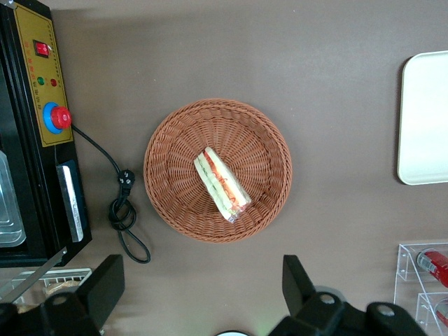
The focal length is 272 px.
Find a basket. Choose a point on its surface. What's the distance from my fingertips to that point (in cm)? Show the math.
Where the fingertips would meet: at (205, 258), depth ≈ 16.3 cm
Basket: at (171, 134), depth ≈ 54.4 cm
Ahead = object depth − fingertip depth = 54.4 − 16.3 = 38.1 cm
Right of the fingertips ≈ -9.6 cm
Down from the fingertips ≈ -12.8 cm
Total distance = √(ahead² + right² + down²) = √(38.1² + (-9.6)² + (-12.8)²) = 41.3 cm
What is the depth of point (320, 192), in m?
0.598
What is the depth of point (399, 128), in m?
0.561
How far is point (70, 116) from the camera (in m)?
0.535
